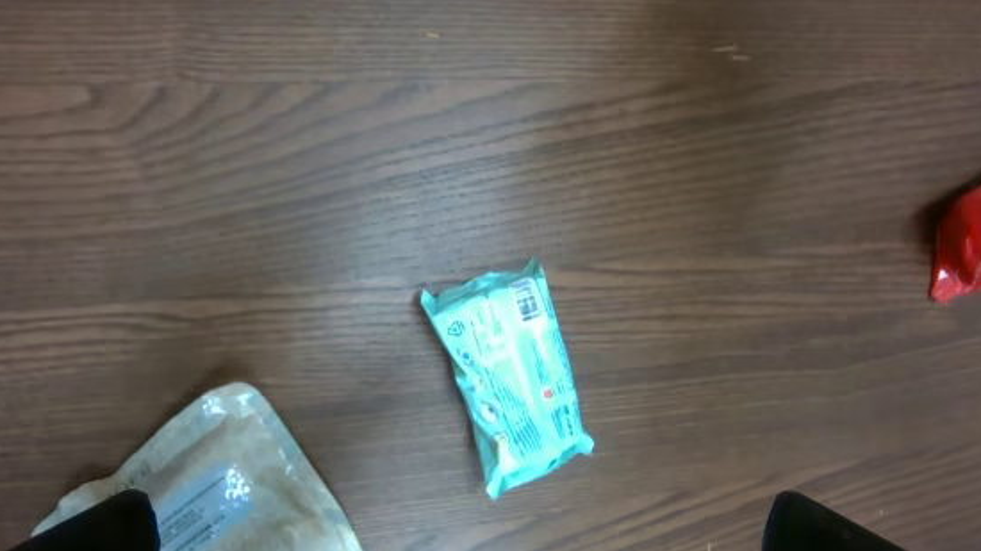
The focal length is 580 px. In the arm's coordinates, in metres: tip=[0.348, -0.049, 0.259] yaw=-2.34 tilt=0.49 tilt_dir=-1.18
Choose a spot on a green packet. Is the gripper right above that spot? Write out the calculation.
Green packet: pixel (493, 318)
Going straight down, the gripper lands at: (357, 369)
Error right in the picture ≈ 0.078 m
Error up in the picture ≈ 0.032 m
Picture right, in the arm's axes = (cos(yaw), sin(yaw)) = (cos(-2.34), sin(-2.34)) = (-0.696, -0.718)
Picture up, in the arm's axes = (-sin(yaw), cos(yaw)) = (0.718, -0.696)
Move = error right × picture right + error up × picture up = 0.078 × (-0.696, -0.718) + 0.032 × (0.718, -0.696) = (-0.031, -0.078) m
New position = tip + move = (0.348, -0.049) + (-0.031, -0.078) = (0.317, -0.127) m
Length of the move = √((-0.031)² + (-0.078)²) = 0.084 m
Lined up (within 0.02 m)? 0.084 ≥ 0.02, so no
